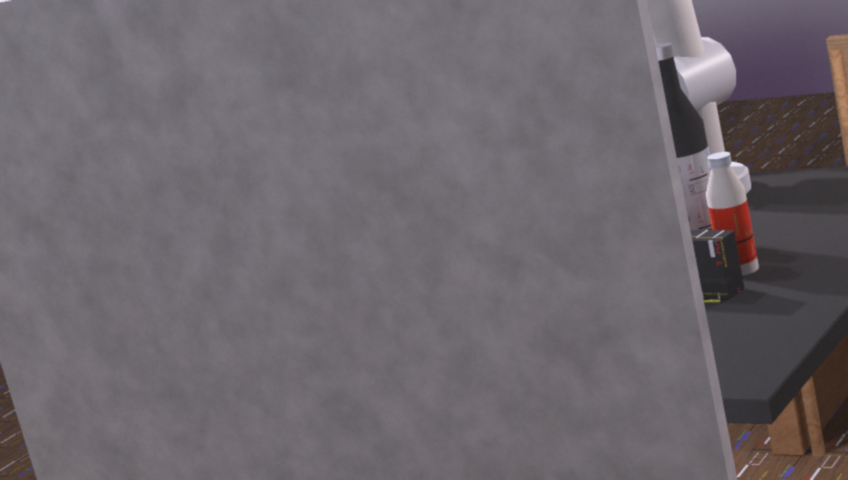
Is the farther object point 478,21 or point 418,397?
point 418,397

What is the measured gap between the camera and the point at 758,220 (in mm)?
2470

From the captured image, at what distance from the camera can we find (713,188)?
2.234m

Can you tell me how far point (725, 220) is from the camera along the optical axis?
2.235 metres

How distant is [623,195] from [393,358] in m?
0.372

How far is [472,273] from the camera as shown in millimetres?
1807

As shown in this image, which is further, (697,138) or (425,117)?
(697,138)

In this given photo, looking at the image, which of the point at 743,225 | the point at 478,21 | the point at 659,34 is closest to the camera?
the point at 478,21

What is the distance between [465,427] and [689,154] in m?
0.627

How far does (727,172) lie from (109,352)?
2.746 ft

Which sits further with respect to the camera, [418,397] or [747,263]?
[747,263]

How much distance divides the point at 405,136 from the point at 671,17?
0.873 m

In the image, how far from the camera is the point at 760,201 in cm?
255.8

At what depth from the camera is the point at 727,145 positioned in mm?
6445

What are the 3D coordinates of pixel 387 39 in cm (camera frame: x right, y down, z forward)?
(-3.8, -20.9, 175.9)

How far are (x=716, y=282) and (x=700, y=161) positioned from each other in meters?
0.218

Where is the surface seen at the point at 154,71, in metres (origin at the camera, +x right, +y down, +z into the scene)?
(-0.310, -0.194, 1.945)

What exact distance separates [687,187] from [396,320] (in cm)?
61.5

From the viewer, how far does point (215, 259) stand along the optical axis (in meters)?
1.998

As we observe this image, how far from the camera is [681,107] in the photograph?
7.589ft

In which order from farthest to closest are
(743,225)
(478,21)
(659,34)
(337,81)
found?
1. (659,34)
2. (743,225)
3. (337,81)
4. (478,21)

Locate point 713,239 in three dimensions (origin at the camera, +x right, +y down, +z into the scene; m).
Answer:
(0.371, -0.001, 2.166)

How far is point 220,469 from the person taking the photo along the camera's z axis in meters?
2.119
